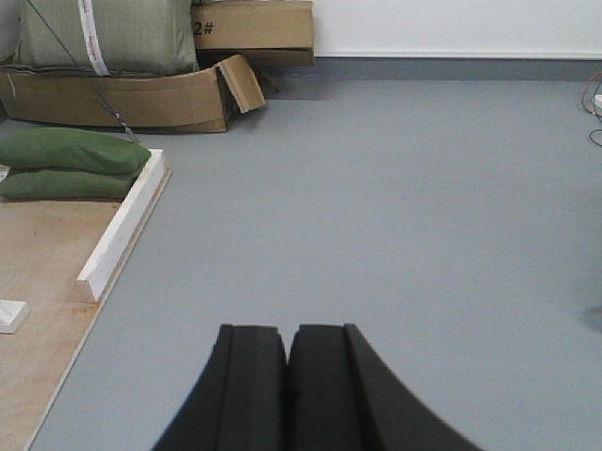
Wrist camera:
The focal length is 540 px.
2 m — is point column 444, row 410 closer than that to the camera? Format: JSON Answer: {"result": true}
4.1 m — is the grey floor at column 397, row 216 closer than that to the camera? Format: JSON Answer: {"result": true}
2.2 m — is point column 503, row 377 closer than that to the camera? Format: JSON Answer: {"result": true}
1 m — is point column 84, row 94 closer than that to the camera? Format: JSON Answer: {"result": false}
